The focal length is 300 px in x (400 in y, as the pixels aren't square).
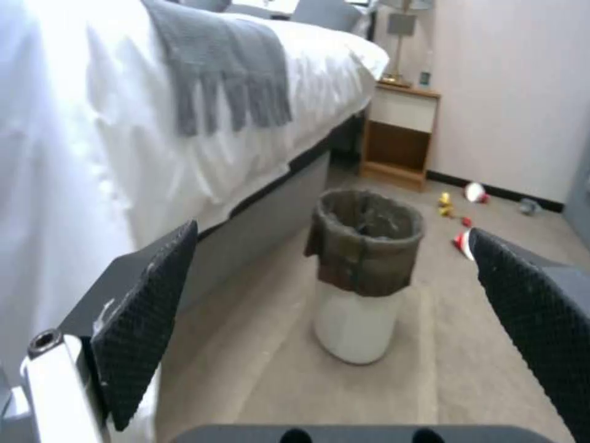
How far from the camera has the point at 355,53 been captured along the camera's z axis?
1.432 meters

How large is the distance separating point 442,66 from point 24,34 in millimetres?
1971

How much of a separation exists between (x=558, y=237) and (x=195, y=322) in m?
1.727

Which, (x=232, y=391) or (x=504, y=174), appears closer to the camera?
(x=232, y=391)

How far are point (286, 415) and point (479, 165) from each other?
182.5 cm

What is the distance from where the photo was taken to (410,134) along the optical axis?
190.6 cm

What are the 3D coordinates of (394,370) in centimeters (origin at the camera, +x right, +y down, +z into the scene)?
(23.3, 25.6, 68.7)

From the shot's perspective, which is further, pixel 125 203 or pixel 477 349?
pixel 477 349

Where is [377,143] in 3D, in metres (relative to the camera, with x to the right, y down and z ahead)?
(0.561, -0.395, 1.995)

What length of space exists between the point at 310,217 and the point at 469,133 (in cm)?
121.0

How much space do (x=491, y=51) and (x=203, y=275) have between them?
1.834 metres

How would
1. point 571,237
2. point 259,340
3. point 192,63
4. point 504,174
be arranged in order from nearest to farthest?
point 192,63 < point 259,340 < point 571,237 < point 504,174

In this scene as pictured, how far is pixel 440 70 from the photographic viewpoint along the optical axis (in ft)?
5.909

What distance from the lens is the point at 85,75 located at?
1.125 ft

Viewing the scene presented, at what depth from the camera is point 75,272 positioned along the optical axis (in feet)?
1.027

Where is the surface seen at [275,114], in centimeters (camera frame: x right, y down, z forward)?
(-4.5, -19.7, 73.5)

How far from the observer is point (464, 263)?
1.149 meters

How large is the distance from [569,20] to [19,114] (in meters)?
2.216

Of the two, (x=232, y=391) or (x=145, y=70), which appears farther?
(x=232, y=391)

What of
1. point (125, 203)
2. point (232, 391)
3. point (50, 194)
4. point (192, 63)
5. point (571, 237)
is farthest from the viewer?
point (571, 237)

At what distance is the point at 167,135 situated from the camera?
0.451 meters

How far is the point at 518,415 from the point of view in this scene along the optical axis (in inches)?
24.76

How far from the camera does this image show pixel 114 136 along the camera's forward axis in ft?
1.249
